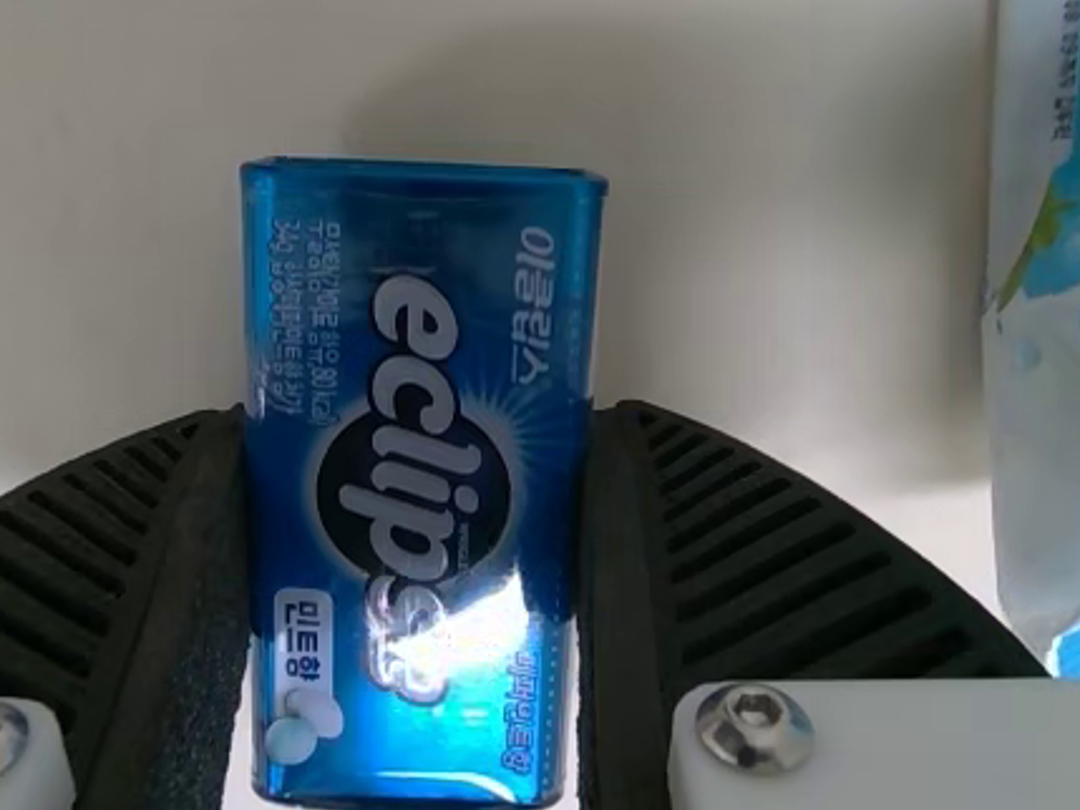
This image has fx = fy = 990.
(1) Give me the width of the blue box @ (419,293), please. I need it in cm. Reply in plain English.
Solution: The blue box @ (419,293): about 3.5 centimeters.
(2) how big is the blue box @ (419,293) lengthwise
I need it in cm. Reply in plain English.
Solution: It's about 7.2 centimeters long.
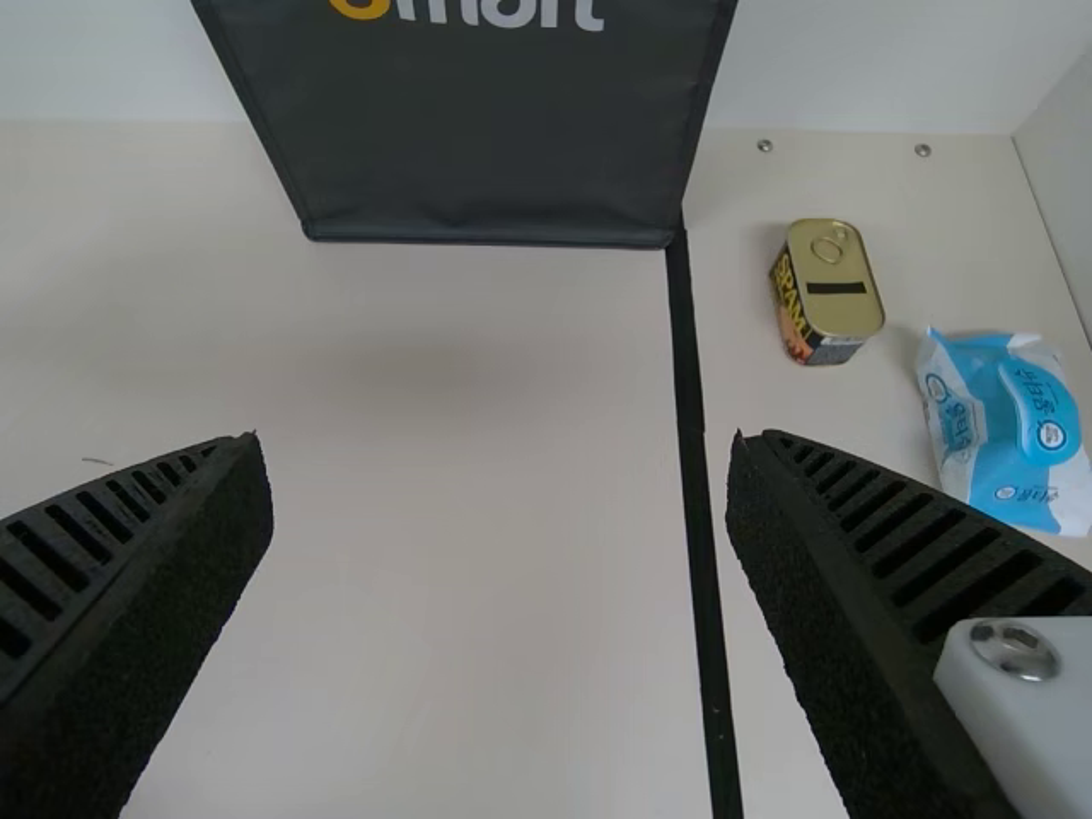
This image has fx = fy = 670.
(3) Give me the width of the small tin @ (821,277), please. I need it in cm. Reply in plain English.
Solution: The small tin @ (821,277): about 6.8 centimeters.
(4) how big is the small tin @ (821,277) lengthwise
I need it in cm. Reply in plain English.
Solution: It's about 11.0 centimeters long.
